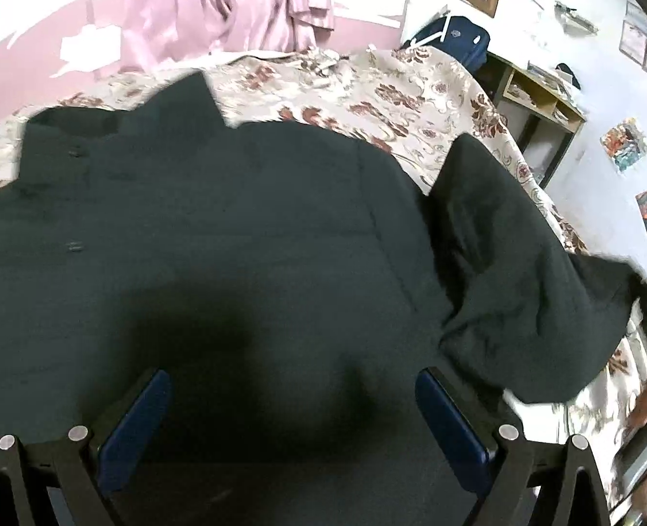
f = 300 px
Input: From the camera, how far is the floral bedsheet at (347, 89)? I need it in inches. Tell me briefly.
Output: Estimated at 26.3 inches.
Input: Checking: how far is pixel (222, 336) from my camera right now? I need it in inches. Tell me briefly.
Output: 5.4 inches.
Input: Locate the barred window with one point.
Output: There isn't a barred window in this view.
